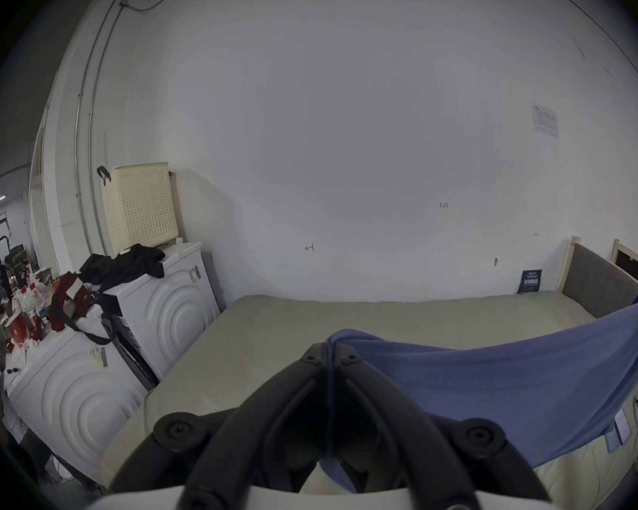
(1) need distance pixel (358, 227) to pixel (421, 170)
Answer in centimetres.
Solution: I get 39 centimetres.
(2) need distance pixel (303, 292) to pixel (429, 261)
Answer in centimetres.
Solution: I get 67 centimetres.
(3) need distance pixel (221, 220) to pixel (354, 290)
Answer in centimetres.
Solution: I get 82 centimetres.
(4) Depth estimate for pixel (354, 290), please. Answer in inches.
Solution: It's roughly 42 inches from the lens.
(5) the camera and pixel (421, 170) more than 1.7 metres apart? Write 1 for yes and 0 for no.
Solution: 0
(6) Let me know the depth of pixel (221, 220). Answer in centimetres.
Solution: It's roughly 111 centimetres from the lens.
